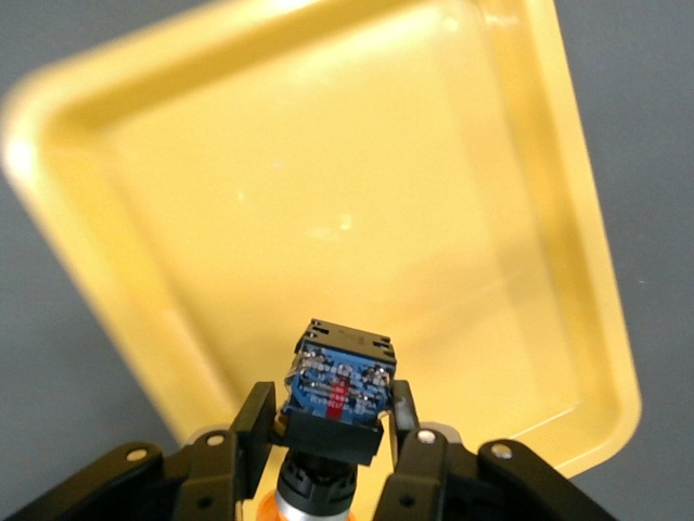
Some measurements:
(1) When you look at this picture and think about how far things are from the camera, which would you say is nearer, pixel 54,194 or the yellow-capped button at 338,382? Tell me briefly.
Solution: The yellow-capped button at 338,382 is closer.
(2) please estimate depth for pixel 132,103
Give it in centimetres. Tell me briefly.
Solution: Looks like 20.5 centimeters.
(3) What's the camera's distance to pixel 191,151 in centimetres? Tell me briefly.
Solution: 22.3 centimeters, roughly.
(4) Does pixel 165,88 appear closer to the camera than pixel 590,122 in this picture? Return a boolean.
Solution: true
(5) depth of pixel 611,122
Give it in centimetres. Tell me briefly.
Solution: 25.8 centimeters or so.
(6) How far away from the viewer does pixel 342,80 sit in centimetres? Tell me briefly.
Solution: 22.6 centimeters or so.
(7) How far apart are the yellow-capped button at 338,382 and pixel 165,88 in real space, point to point in centimetres? Tell me briefly.
Solution: They're about 16.6 centimeters apart.
